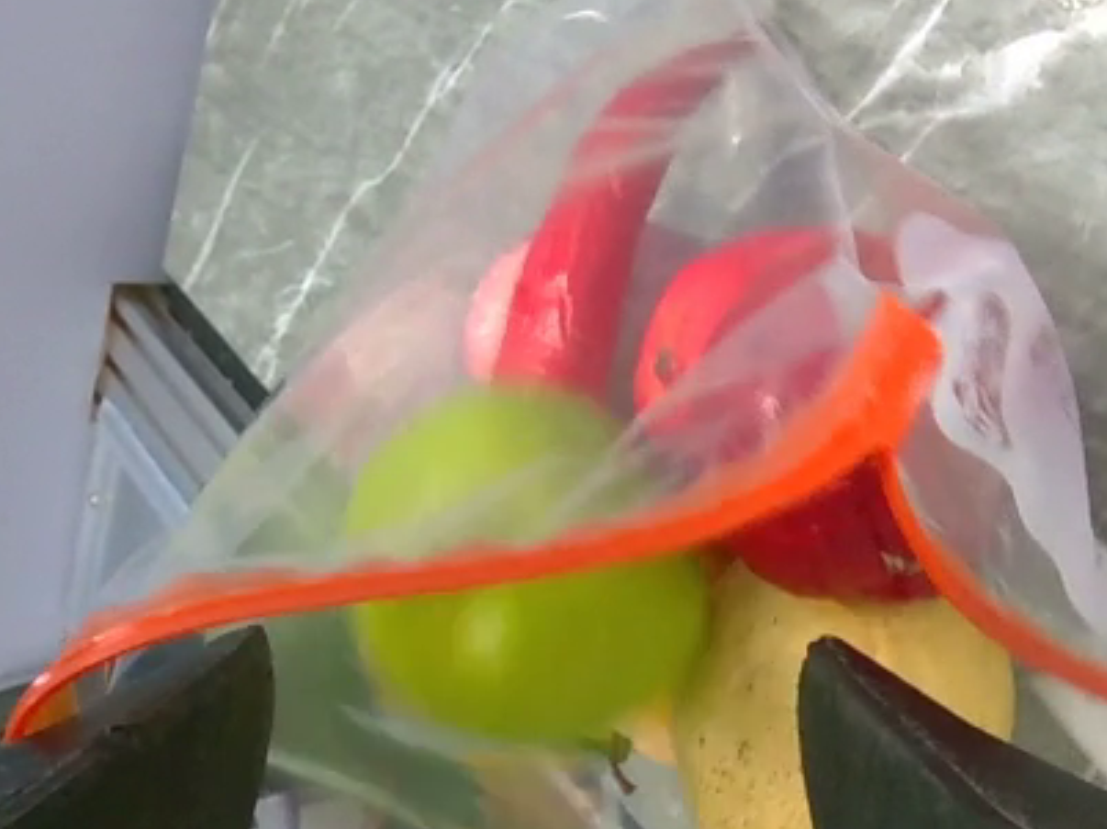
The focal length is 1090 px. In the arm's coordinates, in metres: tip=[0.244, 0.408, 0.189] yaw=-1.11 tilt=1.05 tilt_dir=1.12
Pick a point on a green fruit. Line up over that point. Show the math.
Green fruit: pixel (535, 659)
Spot straight below the gripper: (834, 589)
Error right in the picture ≈ -0.038 m
Error up in the picture ≈ -0.014 m
Picture right, in the arm's axes = (cos(yaw), sin(yaw)) = (cos(-1.11), sin(-1.11)) = (0.445, -0.896)
Picture up, in the arm's axes = (-sin(yaw), cos(yaw)) = (0.896, 0.445)
Move = error right × picture right + error up × picture up = -0.038 × (0.445, -0.896) + (-0.014) × (0.896, 0.445) = (-0.029, 0.028) m
Goal = tip + move = (0.244, 0.408) + (-0.029, 0.028) = (0.215, 0.436) m
Length of the move = √((-0.029)² + 0.028²) = 0.040 m
Lined up already (within 0.02 m)? 0.040 ≥ 0.02, so no
